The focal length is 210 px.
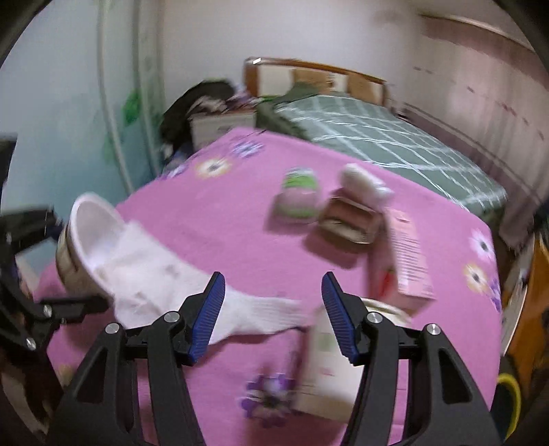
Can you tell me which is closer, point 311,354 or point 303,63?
point 311,354

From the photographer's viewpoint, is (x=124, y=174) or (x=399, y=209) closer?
(x=399, y=209)

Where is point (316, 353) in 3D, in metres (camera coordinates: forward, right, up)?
(0.116, 0.029, -0.084)

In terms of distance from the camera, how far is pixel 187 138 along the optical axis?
5.677 ft

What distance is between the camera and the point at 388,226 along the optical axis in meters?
0.200

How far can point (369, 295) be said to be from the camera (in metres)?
0.193

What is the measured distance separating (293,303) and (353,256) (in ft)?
0.304

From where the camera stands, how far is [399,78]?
211.4cm

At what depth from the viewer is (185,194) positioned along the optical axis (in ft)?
0.999

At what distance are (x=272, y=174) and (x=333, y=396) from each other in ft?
1.054

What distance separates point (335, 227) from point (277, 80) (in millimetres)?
2193

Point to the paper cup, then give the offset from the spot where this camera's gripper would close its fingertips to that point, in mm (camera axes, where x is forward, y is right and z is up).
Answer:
(326,357), offset (-20, 32, -46)

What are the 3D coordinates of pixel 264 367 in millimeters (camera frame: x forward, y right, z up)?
(140, -6, -114)

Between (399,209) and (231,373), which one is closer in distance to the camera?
(231,373)

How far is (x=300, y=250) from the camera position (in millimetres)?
234

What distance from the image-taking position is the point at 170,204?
0.285m

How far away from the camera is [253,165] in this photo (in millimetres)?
370

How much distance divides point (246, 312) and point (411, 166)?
112.4 cm
